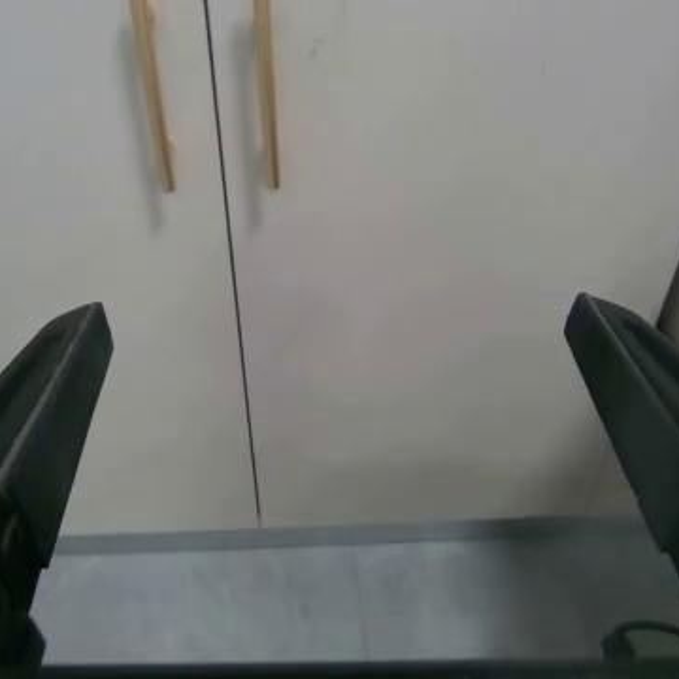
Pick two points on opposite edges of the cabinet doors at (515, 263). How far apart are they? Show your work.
True size ≈ 39.8 cm
Opposite edges: (236, 263), (676, 263)
Size in pixels = 676 - 236 = 440 px
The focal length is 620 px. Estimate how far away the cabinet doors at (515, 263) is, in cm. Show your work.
Distance = focal length × true size / size in pixels = 620 × 39.8 / 440 = 56.1 cm
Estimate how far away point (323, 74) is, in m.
0.453
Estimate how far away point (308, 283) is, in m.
0.559
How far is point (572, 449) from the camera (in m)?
0.696
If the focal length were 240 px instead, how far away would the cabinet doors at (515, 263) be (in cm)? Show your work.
Distance = focal length × true size / size in pixels = 240 × 39.8 / 440 = 21.7 cm
